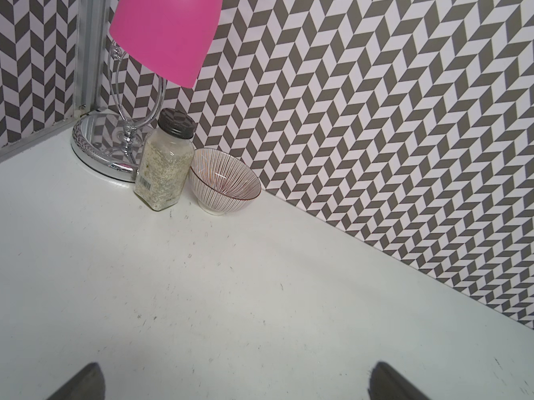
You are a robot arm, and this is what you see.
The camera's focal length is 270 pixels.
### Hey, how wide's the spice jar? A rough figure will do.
Approximately 59 millimetres.

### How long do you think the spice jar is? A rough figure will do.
Approximately 122 millimetres.

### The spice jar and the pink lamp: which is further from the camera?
The spice jar.

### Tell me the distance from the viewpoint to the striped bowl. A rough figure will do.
Approximately 442 millimetres.

